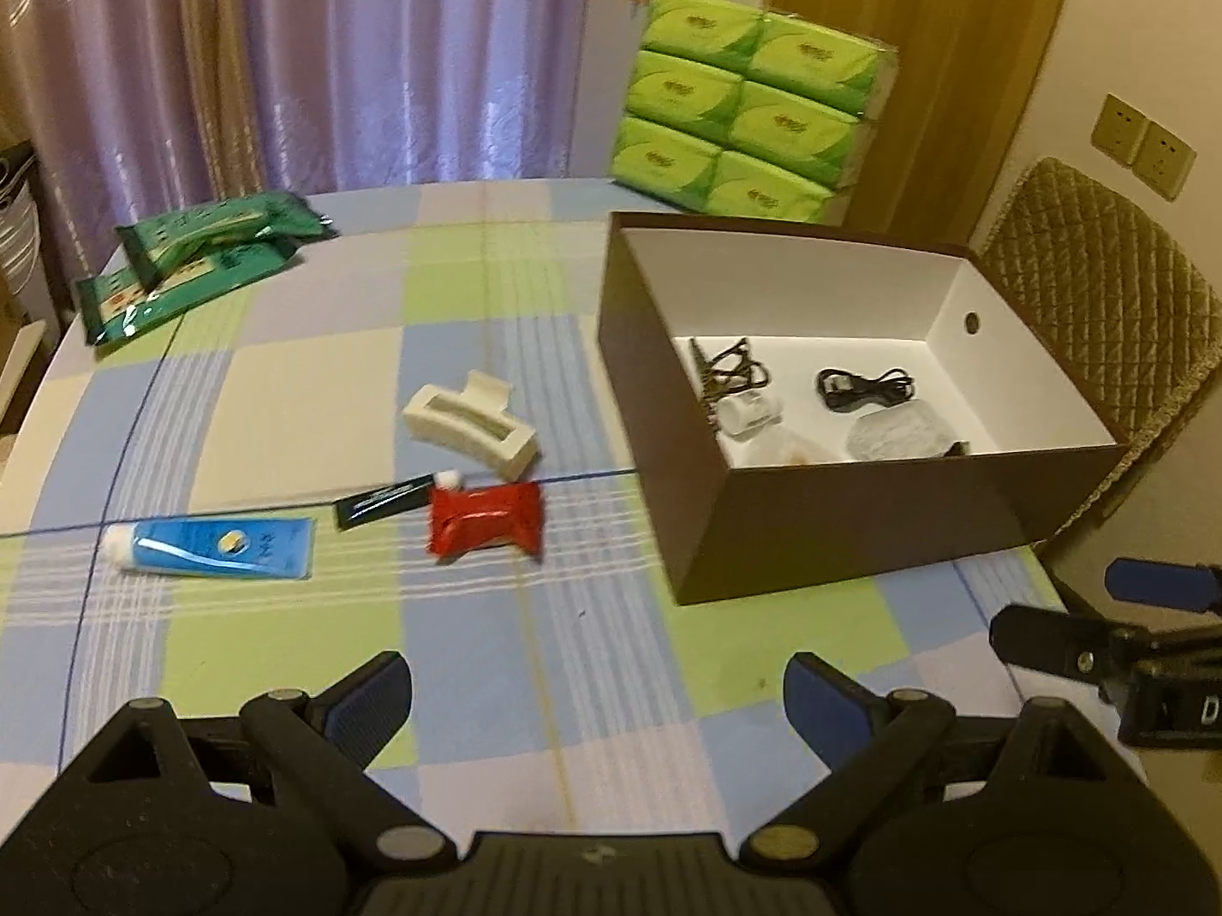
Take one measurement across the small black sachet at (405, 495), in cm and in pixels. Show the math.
Physical size ≈ 8.4 cm
Opposite edges: (336, 516), (462, 479)
Size in pixels = √((462 - 336)² + (516 - 479)²) = 131 px
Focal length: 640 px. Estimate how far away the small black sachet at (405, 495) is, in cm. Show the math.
Distance = focal length × physical size / size in pixels = 640 × 8.4 / 131 = 41.0 cm
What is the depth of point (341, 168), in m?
1.341
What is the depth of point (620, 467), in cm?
42.8
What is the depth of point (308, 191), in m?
1.325
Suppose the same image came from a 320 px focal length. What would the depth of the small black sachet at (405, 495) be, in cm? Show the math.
Distance = focal length × physical size / size in pixels = 320 × 8.4 / 131 = 20.5 cm
